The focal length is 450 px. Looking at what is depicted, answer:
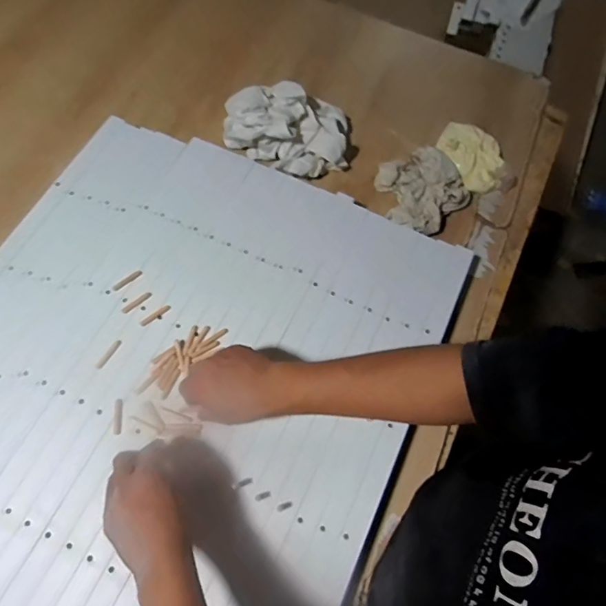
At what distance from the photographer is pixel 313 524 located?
48.2 cm

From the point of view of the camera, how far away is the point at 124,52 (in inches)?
29.97

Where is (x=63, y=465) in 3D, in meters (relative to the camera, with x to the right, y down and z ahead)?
(-0.265, 0.179, 0.501)

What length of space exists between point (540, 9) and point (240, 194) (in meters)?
1.78

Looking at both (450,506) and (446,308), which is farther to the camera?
(446,308)

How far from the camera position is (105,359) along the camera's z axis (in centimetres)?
53.6

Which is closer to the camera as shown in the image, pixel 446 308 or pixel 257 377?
pixel 257 377

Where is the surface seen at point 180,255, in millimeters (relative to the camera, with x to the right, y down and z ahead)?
(-160, -62, 595)

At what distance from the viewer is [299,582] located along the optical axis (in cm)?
46.4

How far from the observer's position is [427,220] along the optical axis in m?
0.65

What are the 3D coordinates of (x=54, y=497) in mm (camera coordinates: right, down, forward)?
(-268, 210, 489)

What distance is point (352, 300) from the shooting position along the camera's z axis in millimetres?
585

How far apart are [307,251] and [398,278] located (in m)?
0.12

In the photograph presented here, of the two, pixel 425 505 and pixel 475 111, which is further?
pixel 475 111

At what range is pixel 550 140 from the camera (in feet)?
2.51

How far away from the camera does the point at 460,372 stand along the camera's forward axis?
1.174 feet

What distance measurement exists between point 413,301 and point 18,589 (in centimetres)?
53.2

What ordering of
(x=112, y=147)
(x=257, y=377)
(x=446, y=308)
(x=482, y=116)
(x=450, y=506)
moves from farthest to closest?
(x=482, y=116) → (x=112, y=147) → (x=446, y=308) → (x=257, y=377) → (x=450, y=506)

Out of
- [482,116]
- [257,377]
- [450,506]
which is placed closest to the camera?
[450,506]

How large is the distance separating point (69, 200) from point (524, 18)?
183.2 cm

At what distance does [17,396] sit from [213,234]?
0.988 feet

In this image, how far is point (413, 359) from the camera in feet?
1.28

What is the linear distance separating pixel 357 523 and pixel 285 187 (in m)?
0.43
